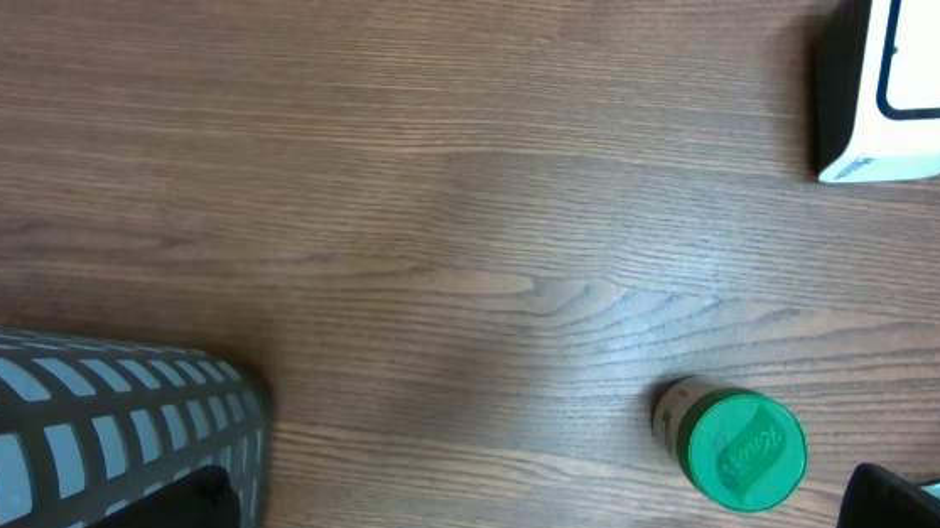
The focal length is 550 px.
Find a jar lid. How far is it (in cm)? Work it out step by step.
Pixel: (741, 447)
Edge pixels: (704, 410), (789, 494)
Apparent size = sqrt((789 - 704)**2 + (494 - 410)**2) = 120 px
True size ~ 6.6 cm
Distance from the camera = focal length * true size / apparent size = 550 * 6.6 / 120 = 30.2 cm
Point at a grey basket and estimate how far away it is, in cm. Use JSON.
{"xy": [100, 415], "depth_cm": 20.1}
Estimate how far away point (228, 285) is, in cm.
39.6
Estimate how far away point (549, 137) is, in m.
0.39
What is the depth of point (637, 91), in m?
0.39
